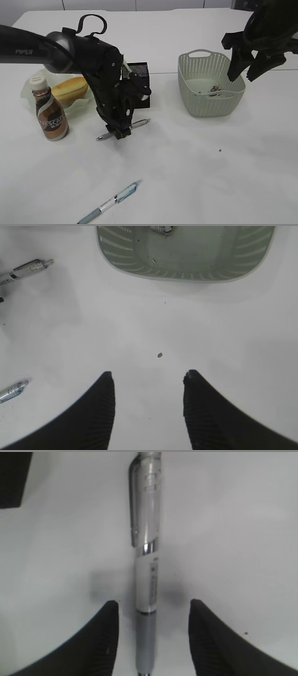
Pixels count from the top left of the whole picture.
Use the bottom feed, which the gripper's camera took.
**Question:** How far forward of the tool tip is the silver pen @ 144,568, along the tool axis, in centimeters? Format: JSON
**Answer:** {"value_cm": 1.0}

